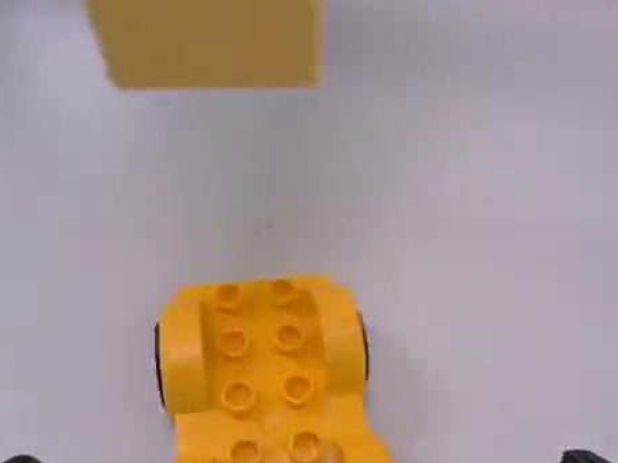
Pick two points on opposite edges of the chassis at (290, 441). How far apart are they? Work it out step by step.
Actual span ~ 5.4 cm
Endpoints: (174, 441), (380, 441)
Span in the image = 380 - 174 = 206 px
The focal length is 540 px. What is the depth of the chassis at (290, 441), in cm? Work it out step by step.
Depth = focal length * actual span / span in the image = 540 * 5.4 / 206 = 14.2 cm
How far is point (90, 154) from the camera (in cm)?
22.5
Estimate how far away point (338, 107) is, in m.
0.25
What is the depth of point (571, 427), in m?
0.17
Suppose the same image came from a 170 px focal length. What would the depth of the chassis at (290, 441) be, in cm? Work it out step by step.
Depth = focal length * actual span / span in the image = 170 * 5.4 / 206 = 4.5 cm
